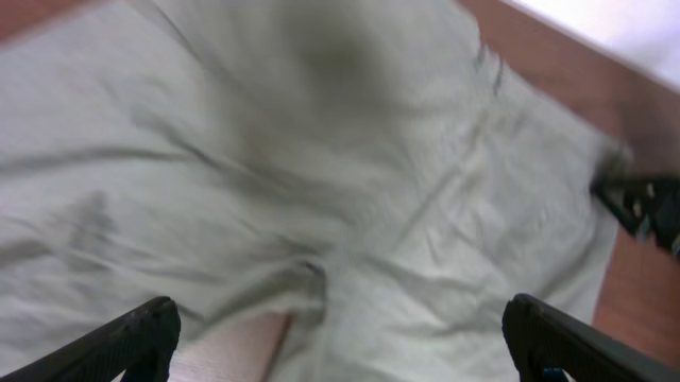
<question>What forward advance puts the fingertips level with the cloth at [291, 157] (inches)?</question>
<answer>8.7</answer>
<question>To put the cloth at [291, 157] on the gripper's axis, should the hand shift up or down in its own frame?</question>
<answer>down</answer>
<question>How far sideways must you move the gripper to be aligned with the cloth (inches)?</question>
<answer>1.8 left</answer>
